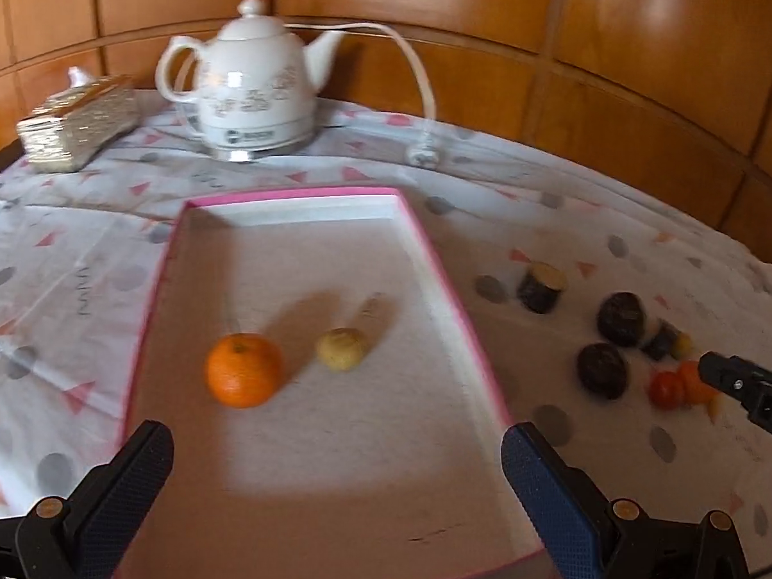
**After a vertical flip (top swapped with bottom), which half of the image would the woven tissue box at column 77, row 124 be in, left or right?**
left

**When grasped by the same hand, would the small yellowish fruit at column 342, row 349 stick out less far from the fingers than the white kettle?**
yes

**A helper must lay a rope straight from the camera to one object. Which requires the longest rope, the small yellowish fruit at column 342, row 349 or the white kettle?**
the white kettle

**Subtracting the camera distance of the small yellowish fruit at column 342, row 349 from that of the white kettle, is the result positive or negative?**
positive

